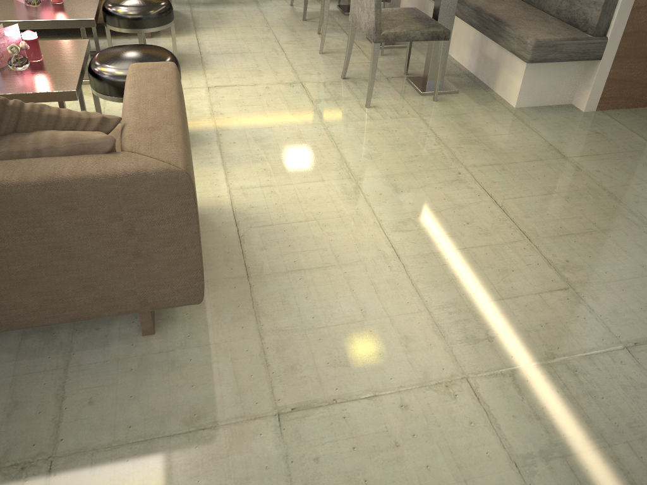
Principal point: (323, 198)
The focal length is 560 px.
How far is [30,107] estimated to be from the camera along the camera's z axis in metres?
1.54

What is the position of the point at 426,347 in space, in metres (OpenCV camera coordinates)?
(0.33, 0.48, 1.80)

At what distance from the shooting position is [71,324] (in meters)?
1.81

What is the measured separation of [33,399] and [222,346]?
0.54 meters

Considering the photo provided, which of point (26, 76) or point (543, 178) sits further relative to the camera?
point (543, 178)

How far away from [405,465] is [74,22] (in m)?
2.84

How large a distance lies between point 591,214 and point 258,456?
1.81 metres

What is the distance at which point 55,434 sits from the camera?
1.49m

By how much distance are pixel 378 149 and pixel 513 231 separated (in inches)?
33.0

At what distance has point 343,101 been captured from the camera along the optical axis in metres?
3.36

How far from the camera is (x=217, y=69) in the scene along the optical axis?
3679 mm

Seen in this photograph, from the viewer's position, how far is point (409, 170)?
8.94 ft

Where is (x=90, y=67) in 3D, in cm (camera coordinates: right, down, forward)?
(-107, -60, 257)

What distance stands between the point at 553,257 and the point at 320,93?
1.78 meters

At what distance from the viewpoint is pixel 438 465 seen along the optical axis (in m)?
1.47

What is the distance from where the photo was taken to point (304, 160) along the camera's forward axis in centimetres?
276

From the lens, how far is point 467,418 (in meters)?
1.60

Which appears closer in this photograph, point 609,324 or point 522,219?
point 609,324

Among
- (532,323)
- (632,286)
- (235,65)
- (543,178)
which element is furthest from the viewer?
(235,65)

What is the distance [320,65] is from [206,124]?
114 centimetres

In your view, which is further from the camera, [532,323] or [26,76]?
[26,76]

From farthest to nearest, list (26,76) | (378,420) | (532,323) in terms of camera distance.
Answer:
(26,76)
(532,323)
(378,420)

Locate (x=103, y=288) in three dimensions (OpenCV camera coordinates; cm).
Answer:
(-63, 26, 159)
